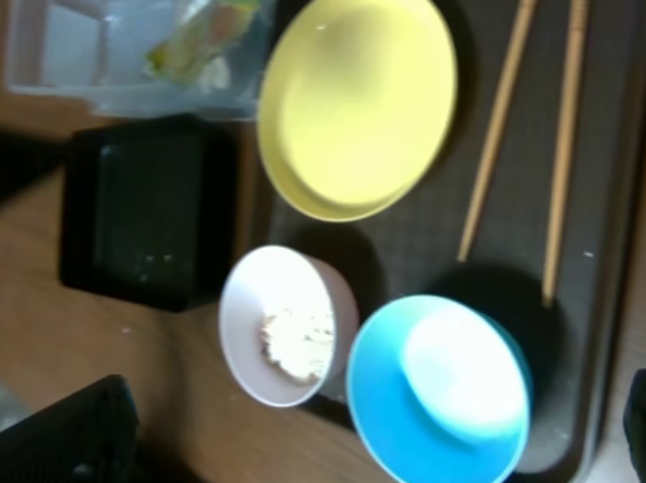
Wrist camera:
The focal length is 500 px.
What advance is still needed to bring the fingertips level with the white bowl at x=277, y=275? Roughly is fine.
0.28 m
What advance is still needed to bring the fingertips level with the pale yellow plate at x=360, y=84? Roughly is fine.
0.33 m
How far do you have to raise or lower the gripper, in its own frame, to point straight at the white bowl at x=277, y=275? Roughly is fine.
down 0.13 m
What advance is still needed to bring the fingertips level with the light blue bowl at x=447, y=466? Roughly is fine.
0.16 m
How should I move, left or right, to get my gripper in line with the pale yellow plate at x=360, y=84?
left
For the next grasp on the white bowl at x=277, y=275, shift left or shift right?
left
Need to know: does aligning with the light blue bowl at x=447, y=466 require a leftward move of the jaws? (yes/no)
no
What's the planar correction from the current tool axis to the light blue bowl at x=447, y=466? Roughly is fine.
right 0.05 m, down 0.20 m
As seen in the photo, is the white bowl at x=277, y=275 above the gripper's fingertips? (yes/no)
yes
